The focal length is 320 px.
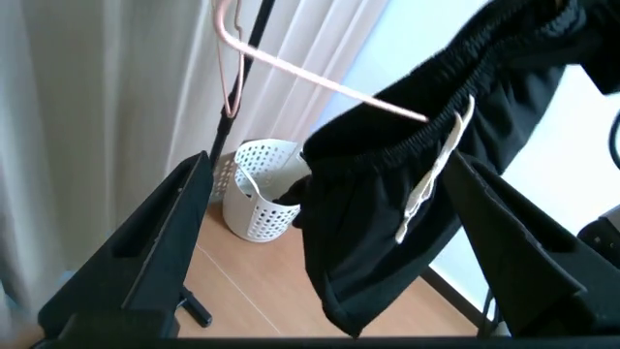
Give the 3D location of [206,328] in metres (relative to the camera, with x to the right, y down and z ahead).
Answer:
(-0.352, 0.536, 1.112)

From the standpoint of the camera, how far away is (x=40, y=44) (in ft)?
1.868

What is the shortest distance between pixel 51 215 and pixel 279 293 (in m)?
0.835

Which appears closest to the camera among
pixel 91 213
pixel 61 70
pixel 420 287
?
pixel 61 70

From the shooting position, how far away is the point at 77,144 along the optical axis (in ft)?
2.397

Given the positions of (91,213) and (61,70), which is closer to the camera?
(61,70)

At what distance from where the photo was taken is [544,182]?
4.163ft

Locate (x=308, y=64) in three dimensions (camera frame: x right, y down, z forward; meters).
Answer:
(0.007, -0.431, 1.222)

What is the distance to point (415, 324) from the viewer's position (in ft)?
4.939

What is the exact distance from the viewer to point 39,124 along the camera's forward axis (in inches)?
26.57

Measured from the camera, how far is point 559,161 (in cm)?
121.6

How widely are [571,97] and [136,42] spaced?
1.399 m

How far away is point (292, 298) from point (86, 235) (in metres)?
0.784

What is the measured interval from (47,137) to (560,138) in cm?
161.2

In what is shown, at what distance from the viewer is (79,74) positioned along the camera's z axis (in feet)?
2.059

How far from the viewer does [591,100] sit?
110.7 cm

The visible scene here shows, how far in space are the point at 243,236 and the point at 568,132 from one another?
1340 mm

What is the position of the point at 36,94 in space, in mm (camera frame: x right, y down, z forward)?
(-541, -163, 630)

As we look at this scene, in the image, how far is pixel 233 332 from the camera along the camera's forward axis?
1.138 metres

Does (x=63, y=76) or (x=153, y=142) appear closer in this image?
(x=63, y=76)

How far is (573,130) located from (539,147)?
0.386ft

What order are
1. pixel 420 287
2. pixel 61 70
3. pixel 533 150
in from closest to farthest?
1. pixel 61 70
2. pixel 533 150
3. pixel 420 287
